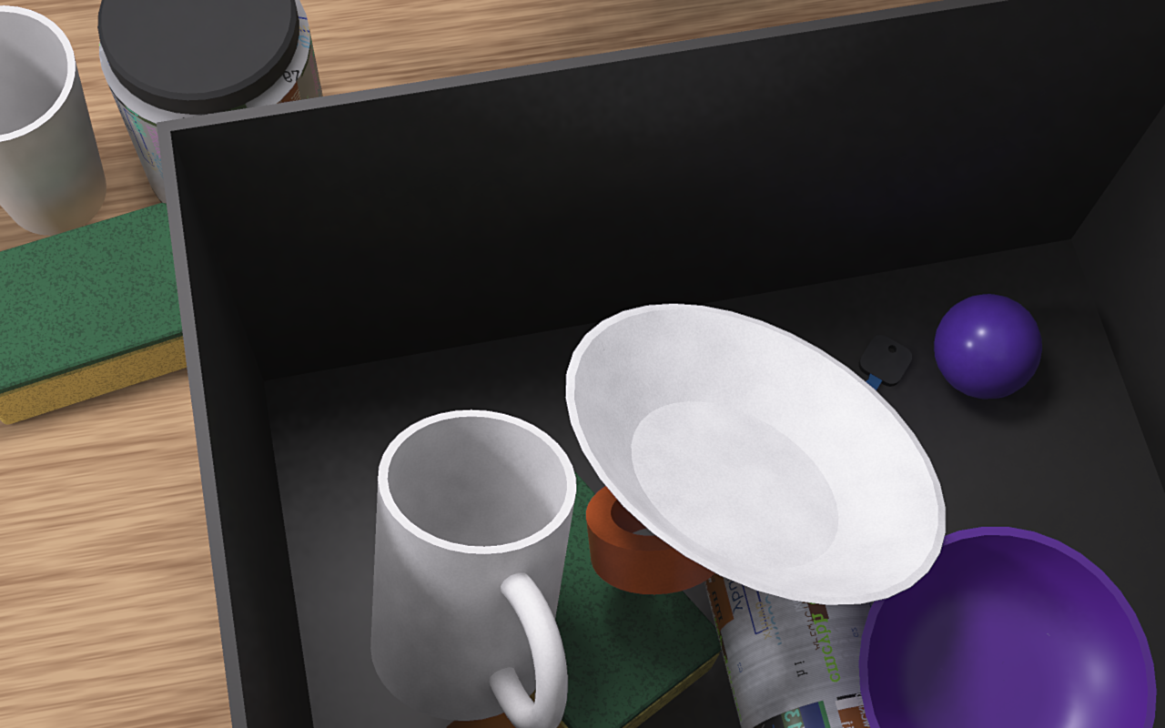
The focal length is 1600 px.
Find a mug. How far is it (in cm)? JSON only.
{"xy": [472, 593], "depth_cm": 51.3}
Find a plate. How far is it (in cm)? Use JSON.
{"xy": [755, 454], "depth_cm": 58.5}
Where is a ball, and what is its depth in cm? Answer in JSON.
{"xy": [987, 346], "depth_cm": 70.2}
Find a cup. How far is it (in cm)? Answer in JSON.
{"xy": [56, 145], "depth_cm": 68.6}
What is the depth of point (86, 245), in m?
0.71
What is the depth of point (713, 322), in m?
0.60
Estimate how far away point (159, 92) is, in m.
0.66
